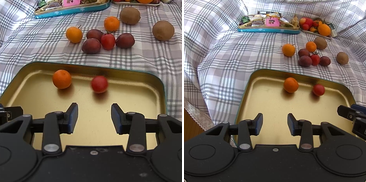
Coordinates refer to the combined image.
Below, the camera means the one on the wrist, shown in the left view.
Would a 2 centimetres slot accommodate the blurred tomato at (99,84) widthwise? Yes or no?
No

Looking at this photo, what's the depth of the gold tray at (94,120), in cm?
24.6 centimetres

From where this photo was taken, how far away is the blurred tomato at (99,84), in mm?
262 millimetres

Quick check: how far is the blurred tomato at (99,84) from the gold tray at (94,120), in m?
0.064 metres

